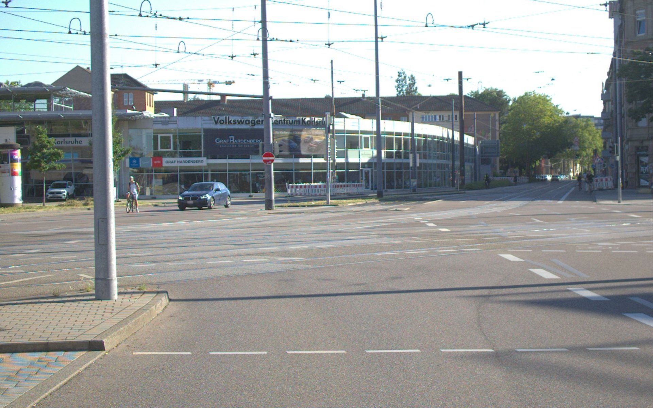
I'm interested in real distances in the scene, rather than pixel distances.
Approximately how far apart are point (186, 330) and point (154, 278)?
6.06 meters

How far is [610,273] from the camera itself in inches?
754

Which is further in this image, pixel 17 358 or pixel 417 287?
pixel 417 287

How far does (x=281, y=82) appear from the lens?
55.3 m

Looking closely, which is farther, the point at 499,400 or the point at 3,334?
the point at 3,334

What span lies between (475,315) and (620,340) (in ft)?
7.94

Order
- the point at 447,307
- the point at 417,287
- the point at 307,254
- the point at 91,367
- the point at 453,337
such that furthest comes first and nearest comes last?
the point at 307,254 > the point at 417,287 > the point at 447,307 > the point at 453,337 > the point at 91,367

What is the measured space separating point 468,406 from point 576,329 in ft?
15.3

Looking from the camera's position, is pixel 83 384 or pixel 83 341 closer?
pixel 83 384

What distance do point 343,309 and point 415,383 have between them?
17.1 feet

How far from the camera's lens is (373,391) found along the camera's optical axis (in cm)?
863

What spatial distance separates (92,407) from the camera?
789 cm

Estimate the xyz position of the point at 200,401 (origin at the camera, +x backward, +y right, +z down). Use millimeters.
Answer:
(-8207, -875, 1407)

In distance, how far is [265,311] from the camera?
13878mm

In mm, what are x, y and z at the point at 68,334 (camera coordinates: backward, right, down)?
(-10782, -2363, 1233)

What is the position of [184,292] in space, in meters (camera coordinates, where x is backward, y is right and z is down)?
(-15.70, -1.88, 1.25)

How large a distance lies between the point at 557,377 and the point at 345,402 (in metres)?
2.13

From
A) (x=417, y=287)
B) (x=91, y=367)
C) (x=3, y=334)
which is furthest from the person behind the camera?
(x=417, y=287)

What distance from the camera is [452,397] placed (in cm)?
847

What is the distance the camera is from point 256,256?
74.9ft

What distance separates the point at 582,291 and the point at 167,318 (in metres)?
6.55

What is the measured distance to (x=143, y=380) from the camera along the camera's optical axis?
914cm

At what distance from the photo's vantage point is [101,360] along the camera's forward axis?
32.2 ft
